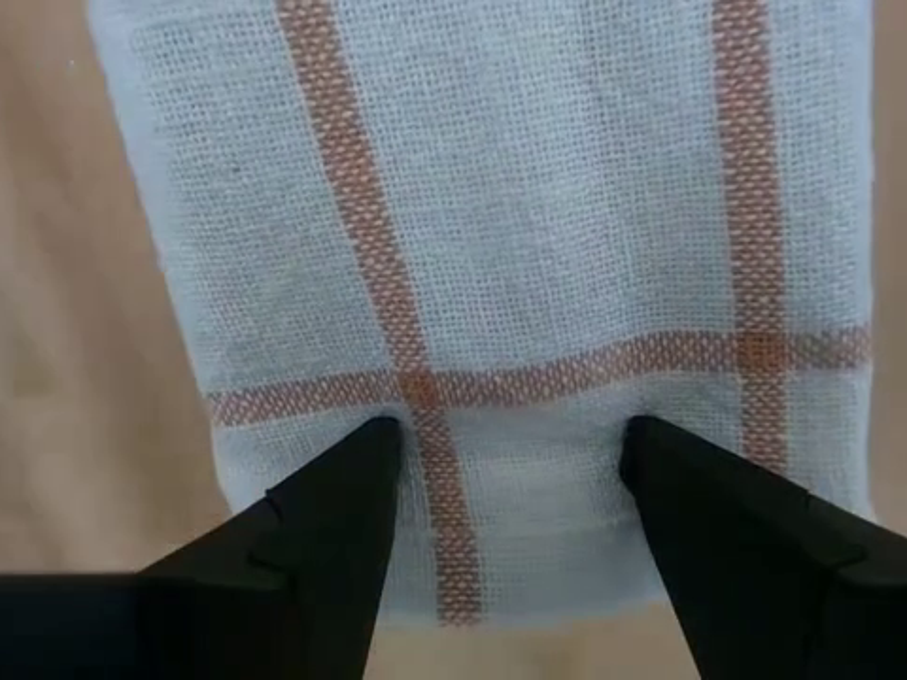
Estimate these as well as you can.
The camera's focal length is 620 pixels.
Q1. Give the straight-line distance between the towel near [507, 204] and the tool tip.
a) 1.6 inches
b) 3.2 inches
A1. a)

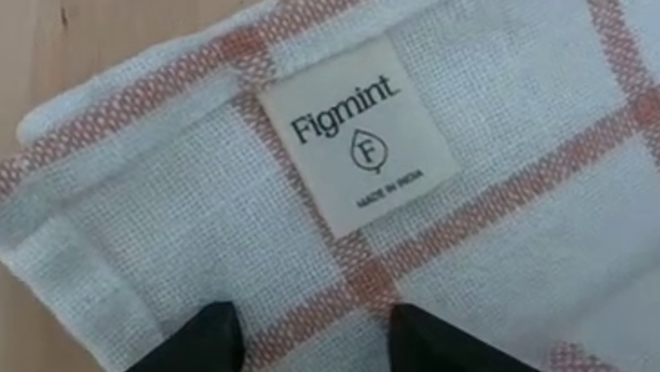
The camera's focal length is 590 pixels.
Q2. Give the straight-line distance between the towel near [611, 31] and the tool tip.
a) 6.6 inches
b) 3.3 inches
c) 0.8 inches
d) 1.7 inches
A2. b)

